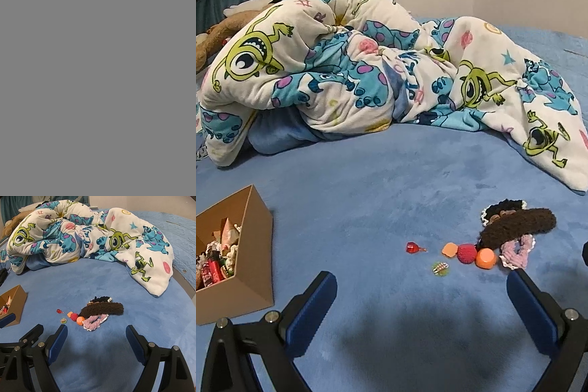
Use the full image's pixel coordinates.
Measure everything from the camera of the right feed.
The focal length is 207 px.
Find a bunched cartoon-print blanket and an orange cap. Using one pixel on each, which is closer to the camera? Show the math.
Bunched cartoon-print blanket: pixel (378, 70), depth: about 44.4 cm
Orange cap: pixel (485, 259), depth: about 23.3 cm
Comparison: 23.3 < 44.4
Closer to the camera: orange cap
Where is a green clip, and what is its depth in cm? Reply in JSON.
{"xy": [440, 268], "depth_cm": 23.7}
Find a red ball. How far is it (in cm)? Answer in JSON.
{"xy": [466, 252], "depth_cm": 24.0}
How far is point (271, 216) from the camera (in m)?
0.30
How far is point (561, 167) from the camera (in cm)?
34.5
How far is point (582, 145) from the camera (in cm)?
33.6
